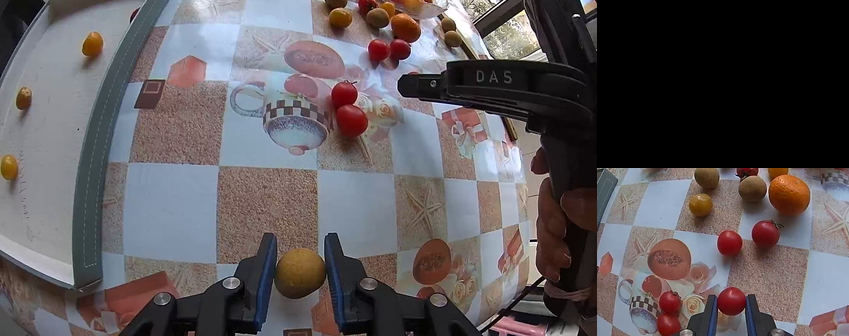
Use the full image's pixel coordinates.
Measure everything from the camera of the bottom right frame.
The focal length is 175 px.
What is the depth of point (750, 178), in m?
0.145
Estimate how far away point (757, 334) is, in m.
0.081
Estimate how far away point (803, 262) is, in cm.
14.2
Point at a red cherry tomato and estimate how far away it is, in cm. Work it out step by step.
Pixel: (731, 300)
Edge pixels: (731, 287), (731, 316)
Apparent span = 316 - 287 = 29 px
True span ≈ 2.0 cm
Distance from the camera = focal length · true span / apparent span = 175 · 2.0 / 29 = 12.1 cm
